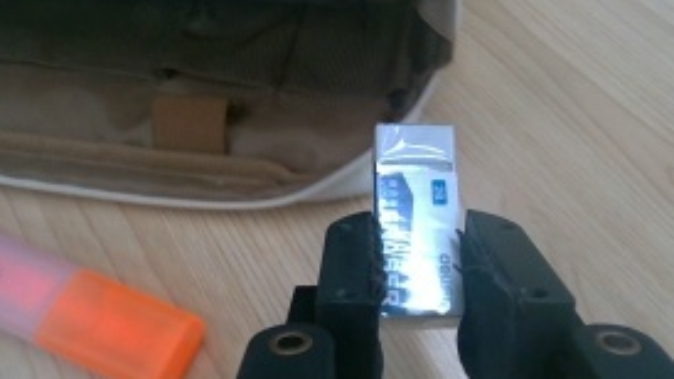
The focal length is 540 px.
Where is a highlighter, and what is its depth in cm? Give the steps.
Location: (84, 318)
Edge pixels: (6, 330), (42, 251)
Apparent span = sqrt((42 - 6)^2 + (330 - 251)^2) = 87 px
Actual span: about 2.3 cm
Distance = focal length * actual span / apparent span = 540 * 2.3 / 87 = 14.3 cm
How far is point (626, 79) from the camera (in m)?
0.19
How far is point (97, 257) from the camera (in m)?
0.17
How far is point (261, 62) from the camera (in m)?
0.19
